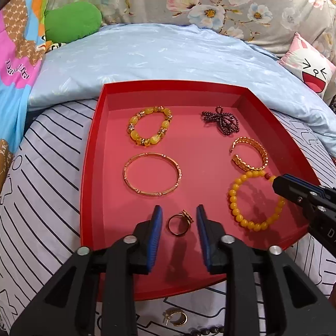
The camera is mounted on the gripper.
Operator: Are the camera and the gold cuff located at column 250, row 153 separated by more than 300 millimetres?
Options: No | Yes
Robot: No
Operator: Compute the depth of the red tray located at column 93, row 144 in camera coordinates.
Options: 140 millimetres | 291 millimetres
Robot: 140 millimetres
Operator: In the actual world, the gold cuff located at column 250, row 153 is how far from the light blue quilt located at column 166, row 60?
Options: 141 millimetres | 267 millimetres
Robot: 267 millimetres
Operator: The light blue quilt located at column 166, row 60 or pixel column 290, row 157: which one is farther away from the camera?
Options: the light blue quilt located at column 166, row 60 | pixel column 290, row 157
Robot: the light blue quilt located at column 166, row 60
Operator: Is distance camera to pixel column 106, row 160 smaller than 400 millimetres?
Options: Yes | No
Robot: Yes
